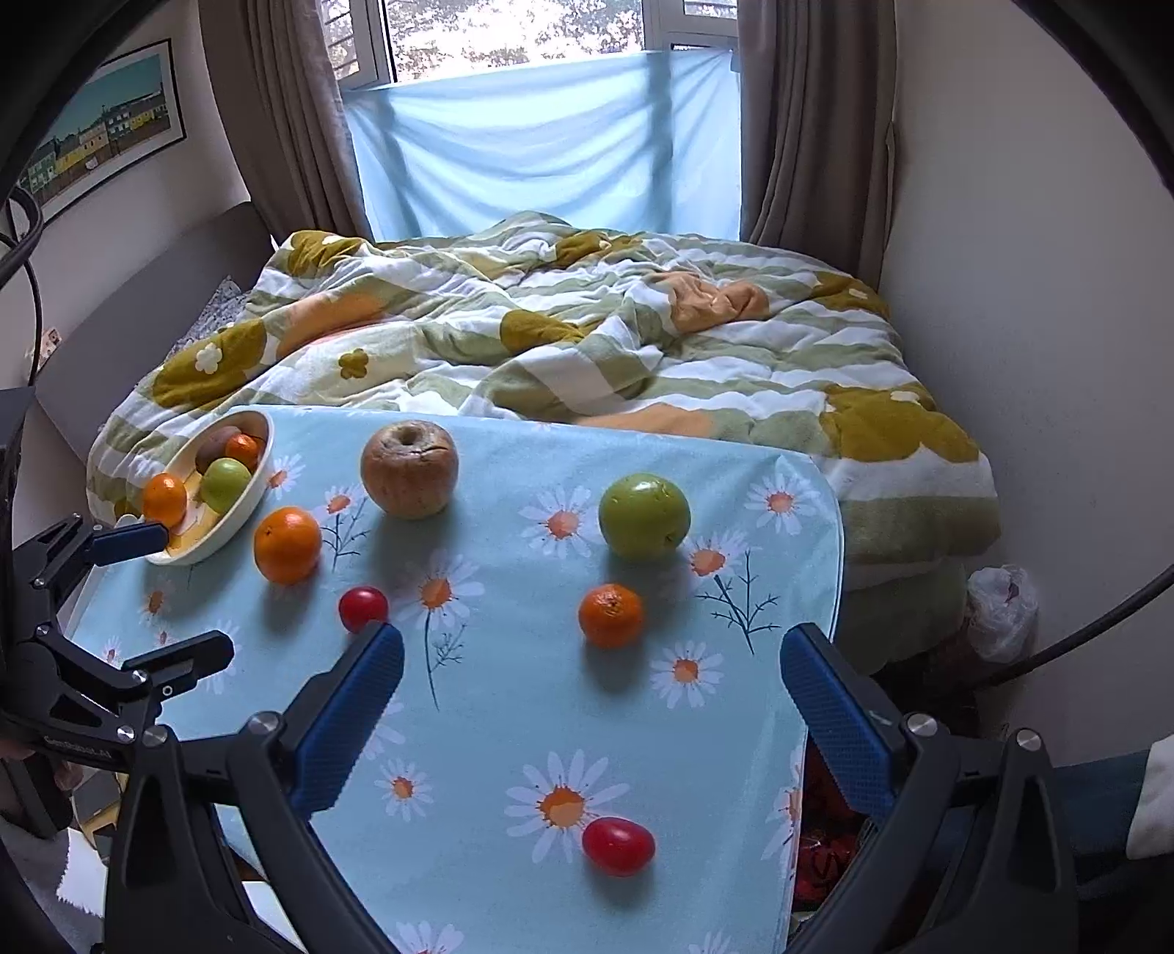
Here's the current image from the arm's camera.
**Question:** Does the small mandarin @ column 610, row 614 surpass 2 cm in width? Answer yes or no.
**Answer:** yes

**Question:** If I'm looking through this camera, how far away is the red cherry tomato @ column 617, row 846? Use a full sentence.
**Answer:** The estimated depth of the red cherry tomato @ column 617, row 846 from the camera is 16.2 cm.

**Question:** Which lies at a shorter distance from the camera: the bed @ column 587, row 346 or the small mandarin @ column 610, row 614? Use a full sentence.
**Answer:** Of the bed @ column 587, row 346 and the small mandarin @ column 610, row 614, the shallower in depth is the small mandarin.

